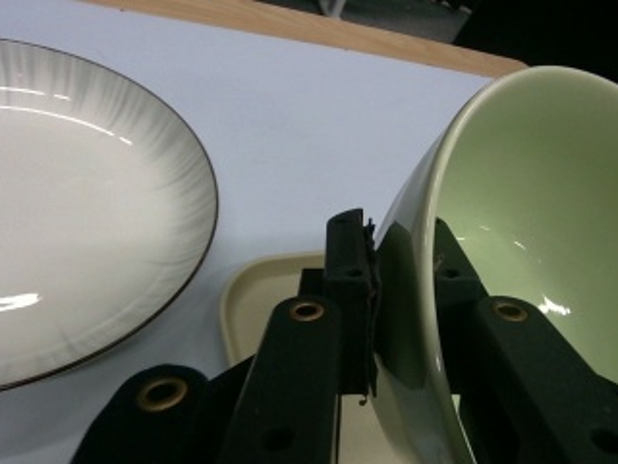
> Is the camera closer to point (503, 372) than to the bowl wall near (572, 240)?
Yes
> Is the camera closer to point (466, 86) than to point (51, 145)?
No
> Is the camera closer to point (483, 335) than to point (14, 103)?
Yes
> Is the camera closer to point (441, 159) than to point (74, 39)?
Yes
